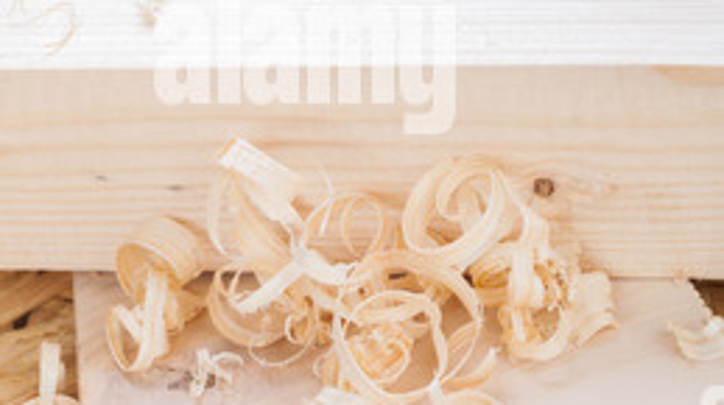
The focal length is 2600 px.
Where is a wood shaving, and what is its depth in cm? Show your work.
Location: (155, 294)
Endpoints: (132, 372), (174, 222)
Span in pixels = sqrt((174 - 132)^2 + (372 - 222)^2) = 156 px
Real span ≈ 4.1 cm
Depth = focal length * real span / span in pixels = 2600 * 4.1 / 156 = 68.3 cm
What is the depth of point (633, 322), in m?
0.67
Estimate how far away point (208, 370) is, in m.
0.67
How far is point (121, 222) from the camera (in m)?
0.69
